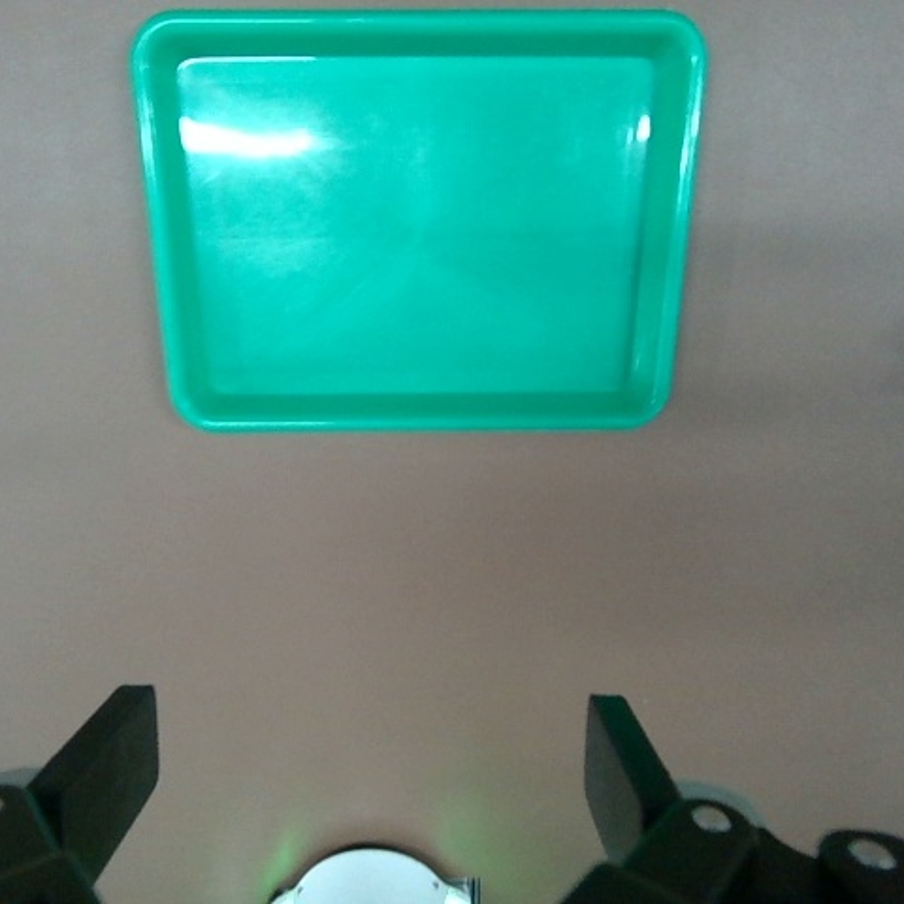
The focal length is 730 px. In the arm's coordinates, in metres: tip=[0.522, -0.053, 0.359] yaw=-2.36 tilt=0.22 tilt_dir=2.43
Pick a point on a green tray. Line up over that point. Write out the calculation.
Green tray: at (419, 215)
Going straight down, the gripper lands at: (393, 392)
Gap right in the image ≈ 0.020 m
Gap up in the image ≈ 0.118 m
Image right, in the arm's axes = (cos(yaw), sin(yaw)) = (cos(-2.36), sin(-2.36)) = (-0.710, -0.704)
Image up, in the arm's axes = (-sin(yaw), cos(yaw)) = (0.704, -0.710)
Move = gap right × image right + gap up × image up = 0.020 × (-0.710, -0.704) + 0.118 × (0.704, -0.710) = (0.069, -0.098) m
New position = tip + move = (0.522, -0.053) + (0.069, -0.098) = (0.591, -0.151) m
Length of the move = √(0.069² + (-0.098)²) = 0.120 m
Lined up to begin with (within 0.02 m)? 0.120 ≥ 0.02, so no
